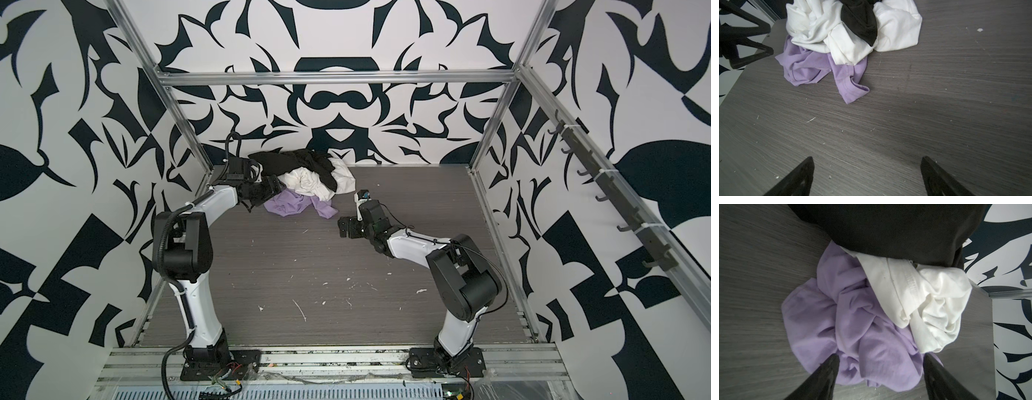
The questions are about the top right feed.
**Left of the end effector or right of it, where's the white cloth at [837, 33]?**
left

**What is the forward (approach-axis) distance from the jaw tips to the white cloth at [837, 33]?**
0.155 m

